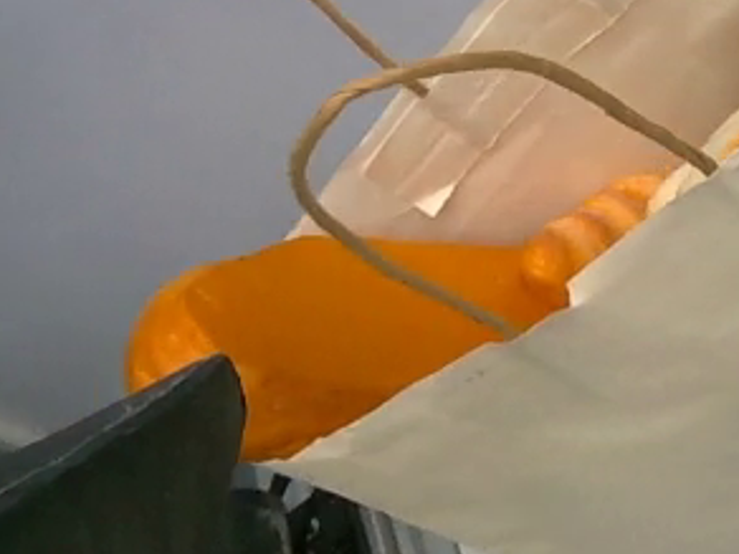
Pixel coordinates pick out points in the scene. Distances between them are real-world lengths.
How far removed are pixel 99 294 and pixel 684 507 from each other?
1.865ft

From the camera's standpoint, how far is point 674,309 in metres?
0.294

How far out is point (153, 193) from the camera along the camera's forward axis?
77.0cm

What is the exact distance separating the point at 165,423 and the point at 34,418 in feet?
2.699

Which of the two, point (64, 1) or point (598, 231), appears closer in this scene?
point (598, 231)

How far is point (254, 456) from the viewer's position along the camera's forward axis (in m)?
0.343

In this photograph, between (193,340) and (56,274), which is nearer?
(193,340)

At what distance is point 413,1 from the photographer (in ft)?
2.318

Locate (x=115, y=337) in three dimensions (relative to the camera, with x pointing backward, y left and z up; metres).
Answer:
(-0.861, 0.204, -0.050)

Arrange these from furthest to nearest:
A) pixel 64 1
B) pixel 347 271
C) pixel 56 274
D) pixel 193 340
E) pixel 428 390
1. pixel 56 274
2. pixel 64 1
3. pixel 347 271
4. pixel 193 340
5. pixel 428 390

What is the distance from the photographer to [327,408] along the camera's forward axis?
34.5 cm

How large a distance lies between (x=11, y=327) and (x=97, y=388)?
0.326 feet

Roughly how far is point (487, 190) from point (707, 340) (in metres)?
0.138

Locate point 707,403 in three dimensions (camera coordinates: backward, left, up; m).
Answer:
(-0.324, -0.115, -0.043)

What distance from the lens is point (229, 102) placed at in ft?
2.396

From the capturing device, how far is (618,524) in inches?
14.68

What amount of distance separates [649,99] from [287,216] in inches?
17.71

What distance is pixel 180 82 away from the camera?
0.712m

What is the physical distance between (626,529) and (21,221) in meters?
0.537

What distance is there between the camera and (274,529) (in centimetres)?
59.4

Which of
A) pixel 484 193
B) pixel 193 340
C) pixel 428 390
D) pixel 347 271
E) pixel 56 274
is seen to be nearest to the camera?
pixel 428 390

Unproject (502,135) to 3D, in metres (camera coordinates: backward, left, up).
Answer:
(-0.405, -0.055, 0.058)

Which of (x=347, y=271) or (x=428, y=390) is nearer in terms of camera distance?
(x=428, y=390)
